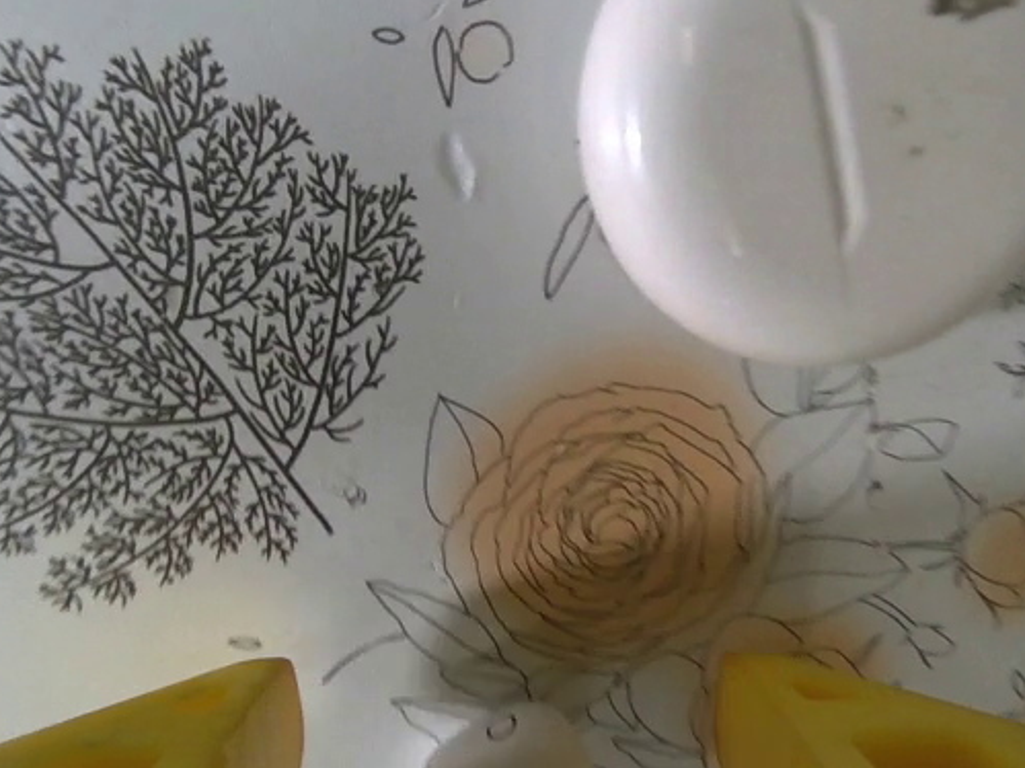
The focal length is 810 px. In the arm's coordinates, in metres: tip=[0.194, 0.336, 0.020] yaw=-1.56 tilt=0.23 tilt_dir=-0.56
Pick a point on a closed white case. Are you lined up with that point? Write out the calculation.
Closed white case: pixel (834, 113)
Going straight down, the gripper lands at: (500, 650)
Gap right in the picture ≈ 0.027 m
Gap up in the picture ≈ 0.063 m
Picture right, in the arm's axes = (cos(yaw), sin(yaw)) = (cos(-1.56), sin(-1.56)) = (0.011, -1.000)
Picture up, in the arm's axes = (-sin(yaw), cos(yaw)) = (1.000, 0.011)
Move = gap right * picture right + gap up * picture up = 0.027 * (0.011, -1.000) + 0.063 * (1.000, 0.011) = (0.063, -0.026) m
New position = tip + move = (0.194, 0.336) + (0.063, -0.026) = (0.257, 0.310) m
Distance to move = sqrt(0.063^2 + (-0.026)^2) = 0.068 m
Lined up (within 0.02 m)? 0.068 >= 0.02, so no
